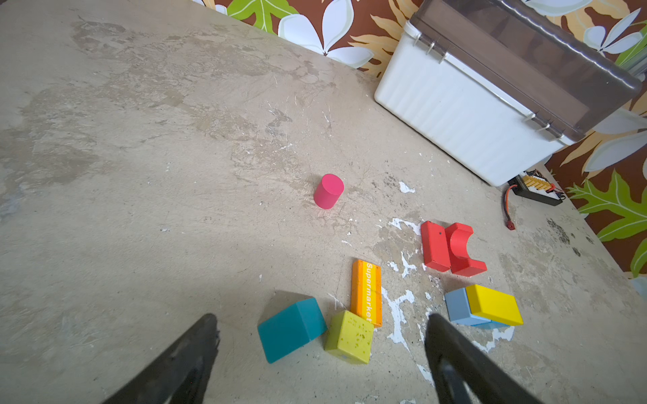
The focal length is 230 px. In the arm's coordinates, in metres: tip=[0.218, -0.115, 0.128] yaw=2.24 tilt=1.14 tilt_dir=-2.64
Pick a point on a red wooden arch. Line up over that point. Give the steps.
Red wooden arch: pixel (463, 251)
Spot straight below the gripper: (267, 356)
Gap right in the picture ≈ 0.259 m
Gap up in the picture ≈ 0.120 m
Picture right, in the arm's axes = (cos(yaw), sin(yaw)) = (cos(2.24), sin(2.24)) = (-0.620, 0.784)
Picture up, in the arm's axes = (-sin(yaw), cos(yaw)) = (-0.784, -0.620)
Move = gap right · picture right + gap up · picture up = 0.259 · (-0.620, 0.784) + 0.120 · (-0.784, -0.620) = (-0.255, 0.129) m
Target = tip + move = (0.218, -0.115) + (-0.255, 0.129) = (-0.037, 0.014) m
Length of the move = √((-0.255)² + 0.129²) = 0.286 m
Lined up to begin with (within 0.02 m)? 0.286 ≥ 0.02, so no
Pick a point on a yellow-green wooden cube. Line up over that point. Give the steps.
Yellow-green wooden cube: pixel (349, 337)
Spot straight below the gripper: (267, 356)
Gap right in the picture ≈ 0.062 m
Gap up in the picture ≈ 0.011 m
Picture right, in the arm's axes = (cos(yaw), sin(yaw)) = (cos(2.24), sin(2.24)) = (-0.620, 0.784)
Picture up, in the arm's axes = (-sin(yaw), cos(yaw)) = (-0.784, -0.620)
Move = gap right · picture right + gap up · picture up = 0.062 · (-0.620, 0.784) + 0.011 · (-0.784, -0.620) = (-0.047, 0.042) m
Target = tip + move = (0.218, -0.115) + (-0.047, 0.042) = (0.171, -0.073) m
Length of the move = √((-0.047)² + 0.042²) = 0.063 m
Lined up to begin with (within 0.02 m)? 0.063 ≥ 0.02, so no
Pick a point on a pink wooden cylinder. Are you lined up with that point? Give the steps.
Pink wooden cylinder: pixel (329, 191)
Spot straight below the gripper: (267, 356)
Gap right in the picture ≈ 0.046 m
Gap up in the picture ≈ 0.150 m
Picture right, in the arm's axes = (cos(yaw), sin(yaw)) = (cos(2.24), sin(2.24)) = (-0.620, 0.784)
Picture up, in the arm's axes = (-sin(yaw), cos(yaw)) = (-0.784, -0.620)
Move = gap right · picture right + gap up · picture up = 0.046 · (-0.620, 0.784) + 0.150 · (-0.784, -0.620) = (-0.146, -0.057) m
Target = tip + move = (0.218, -0.115) + (-0.146, -0.057) = (0.072, -0.172) m
Length of the move = √((-0.146)² + (-0.057)²) = 0.157 m
Lined up (within 0.02 m)? 0.157 ≥ 0.02, so no
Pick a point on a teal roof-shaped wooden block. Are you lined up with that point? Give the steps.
Teal roof-shaped wooden block: pixel (290, 328)
Spot straight below the gripper: (267, 356)
Gap right in the picture ≈ 0.014 m
Gap up in the picture ≈ 0.017 m
Picture right, in the arm's axes = (cos(yaw), sin(yaw)) = (cos(2.24), sin(2.24)) = (-0.620, 0.784)
Picture up, in the arm's axes = (-sin(yaw), cos(yaw)) = (-0.784, -0.620)
Move = gap right · picture right + gap up · picture up = 0.014 · (-0.620, 0.784) + 0.017 · (-0.784, -0.620) = (-0.022, 0.000) m
Target = tip + move = (0.218, -0.115) + (-0.022, 0.000) = (0.196, -0.115) m
Length of the move = √((-0.022)² + 0.000²) = 0.022 m
Lined up (within 0.02 m)? 0.022 ≥ 0.02, so no
